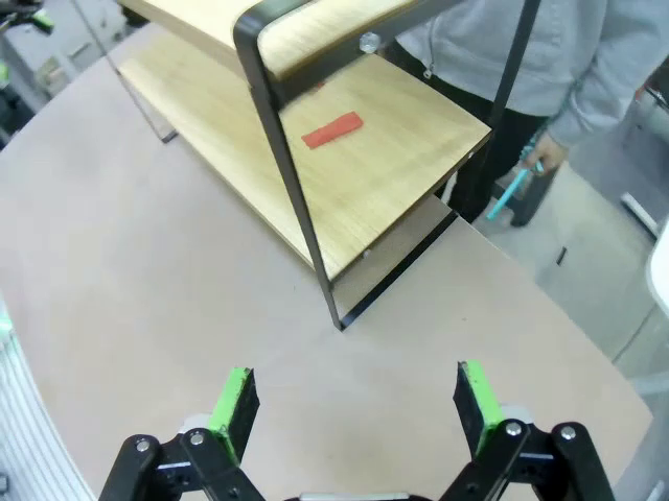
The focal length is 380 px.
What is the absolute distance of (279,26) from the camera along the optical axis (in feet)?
0.30

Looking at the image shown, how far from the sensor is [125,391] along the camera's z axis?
401mm

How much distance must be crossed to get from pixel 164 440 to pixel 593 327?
1466mm

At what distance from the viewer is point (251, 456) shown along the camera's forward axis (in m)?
0.37

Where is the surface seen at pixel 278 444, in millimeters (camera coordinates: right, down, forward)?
(-59, 201, 372)

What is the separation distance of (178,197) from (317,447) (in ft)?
1.22

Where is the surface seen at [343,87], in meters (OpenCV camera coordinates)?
(0.010, -0.163, 0.333)

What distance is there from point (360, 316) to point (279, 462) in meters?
0.19

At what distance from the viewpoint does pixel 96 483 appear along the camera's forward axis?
356 millimetres

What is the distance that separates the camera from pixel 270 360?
1.333 ft

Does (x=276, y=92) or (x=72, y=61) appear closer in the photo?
(x=276, y=92)

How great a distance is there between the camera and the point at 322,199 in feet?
0.95

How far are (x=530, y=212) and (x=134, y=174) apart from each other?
1.30 metres

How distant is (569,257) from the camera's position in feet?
4.31

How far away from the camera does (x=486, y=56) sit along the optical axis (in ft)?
1.52

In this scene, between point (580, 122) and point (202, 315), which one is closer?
point (202, 315)

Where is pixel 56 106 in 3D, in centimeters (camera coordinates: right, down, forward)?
(-60.0, -33.1, 61.5)

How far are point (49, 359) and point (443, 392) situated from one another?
530mm

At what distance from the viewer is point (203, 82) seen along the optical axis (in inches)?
13.87

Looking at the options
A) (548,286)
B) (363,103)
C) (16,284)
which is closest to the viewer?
(363,103)

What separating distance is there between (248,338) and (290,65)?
36.3 centimetres

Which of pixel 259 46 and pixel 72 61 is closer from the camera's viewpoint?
pixel 259 46

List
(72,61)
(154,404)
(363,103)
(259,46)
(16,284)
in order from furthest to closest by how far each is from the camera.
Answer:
(72,61) > (16,284) > (154,404) > (363,103) > (259,46)
